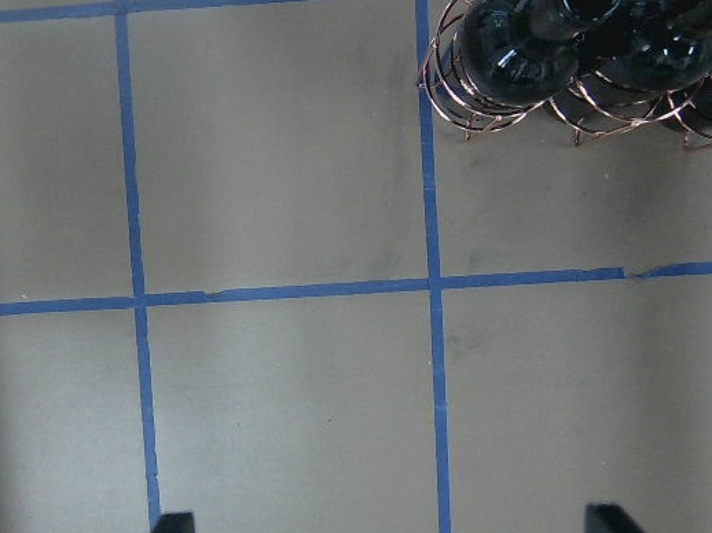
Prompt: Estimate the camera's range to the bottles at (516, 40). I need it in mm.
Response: I'd estimate 342 mm.

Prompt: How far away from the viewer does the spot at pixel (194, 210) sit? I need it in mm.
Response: I'd estimate 520 mm.

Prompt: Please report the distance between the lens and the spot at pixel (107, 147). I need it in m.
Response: Its depth is about 0.518 m.

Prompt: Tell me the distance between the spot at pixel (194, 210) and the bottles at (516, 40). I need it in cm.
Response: ~29.1 cm

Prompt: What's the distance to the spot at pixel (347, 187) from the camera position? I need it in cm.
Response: The camera is 51.9 cm from the spot at pixel (347, 187).

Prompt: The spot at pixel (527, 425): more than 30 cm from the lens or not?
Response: yes

